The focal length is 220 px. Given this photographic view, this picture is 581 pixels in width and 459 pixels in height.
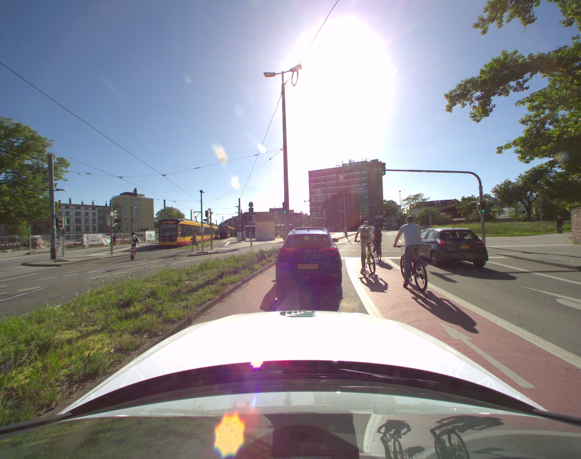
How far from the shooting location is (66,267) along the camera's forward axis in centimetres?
1157

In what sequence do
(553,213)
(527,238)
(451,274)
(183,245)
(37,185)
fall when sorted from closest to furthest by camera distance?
1. (451,274)
2. (527,238)
3. (183,245)
4. (37,185)
5. (553,213)

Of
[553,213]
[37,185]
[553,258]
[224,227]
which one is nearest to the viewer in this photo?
[553,258]

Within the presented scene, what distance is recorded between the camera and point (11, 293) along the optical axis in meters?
6.21

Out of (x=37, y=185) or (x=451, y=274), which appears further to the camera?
(x=37, y=185)

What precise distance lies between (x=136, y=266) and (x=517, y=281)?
14.7m

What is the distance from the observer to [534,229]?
2509 cm

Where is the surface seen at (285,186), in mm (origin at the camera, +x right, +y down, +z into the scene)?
(-632, -2743, 14538)

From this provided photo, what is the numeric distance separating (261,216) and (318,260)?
65.8 m

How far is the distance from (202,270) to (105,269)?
22.0 ft

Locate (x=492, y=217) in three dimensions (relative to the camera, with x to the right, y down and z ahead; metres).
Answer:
(68.58, -3.63, 75.39)

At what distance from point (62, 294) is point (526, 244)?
76.6 feet

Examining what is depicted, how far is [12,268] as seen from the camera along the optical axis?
39.7 feet

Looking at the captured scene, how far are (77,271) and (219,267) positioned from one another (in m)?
7.44

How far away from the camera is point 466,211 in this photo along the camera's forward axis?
258ft

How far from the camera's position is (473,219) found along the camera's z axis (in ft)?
233

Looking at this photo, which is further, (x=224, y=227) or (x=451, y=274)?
(x=224, y=227)

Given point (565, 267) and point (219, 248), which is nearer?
point (565, 267)

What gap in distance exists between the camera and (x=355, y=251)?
14173 millimetres

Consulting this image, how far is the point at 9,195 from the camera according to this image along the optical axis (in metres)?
30.7

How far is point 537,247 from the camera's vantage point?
1275 cm

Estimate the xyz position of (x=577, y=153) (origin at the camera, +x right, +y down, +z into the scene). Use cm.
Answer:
(1394, -365, 1071)

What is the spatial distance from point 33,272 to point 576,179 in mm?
27843
